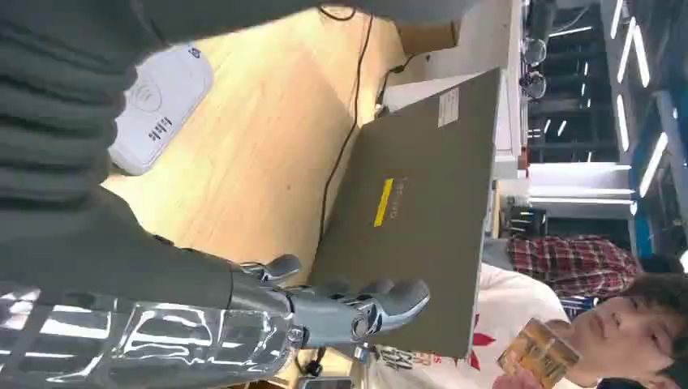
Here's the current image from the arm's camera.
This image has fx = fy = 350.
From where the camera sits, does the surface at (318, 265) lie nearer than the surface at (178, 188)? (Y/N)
N

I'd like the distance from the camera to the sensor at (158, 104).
That's 27.4 cm.

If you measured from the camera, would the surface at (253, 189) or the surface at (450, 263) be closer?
It looks like the surface at (450, 263) is nearer.

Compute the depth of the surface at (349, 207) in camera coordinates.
That's 53.0 cm.

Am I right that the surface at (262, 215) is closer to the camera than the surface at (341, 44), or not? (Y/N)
Y

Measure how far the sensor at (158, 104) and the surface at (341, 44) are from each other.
It comes to 39.5 cm.

